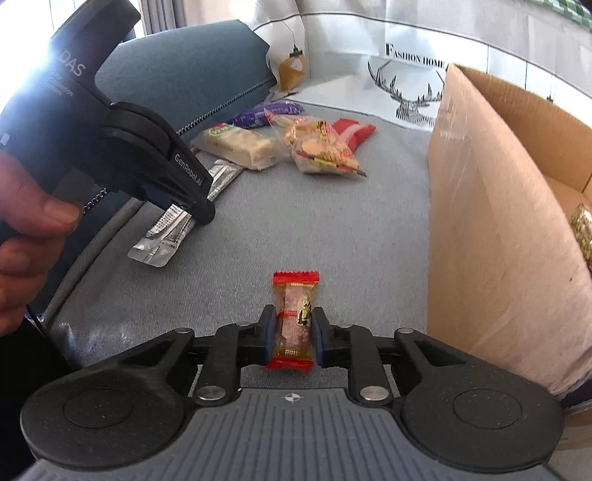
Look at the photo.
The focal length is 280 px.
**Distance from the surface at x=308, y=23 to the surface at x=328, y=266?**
51.8 centimetres or so.

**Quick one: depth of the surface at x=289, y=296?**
Close to 14.5 centimetres.

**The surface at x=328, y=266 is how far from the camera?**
Maybe 21.4 centimetres.

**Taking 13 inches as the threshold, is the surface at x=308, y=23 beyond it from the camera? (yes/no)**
yes

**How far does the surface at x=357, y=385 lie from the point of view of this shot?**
About 6.0 centimetres from the camera.

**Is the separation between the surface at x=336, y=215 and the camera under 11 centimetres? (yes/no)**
no

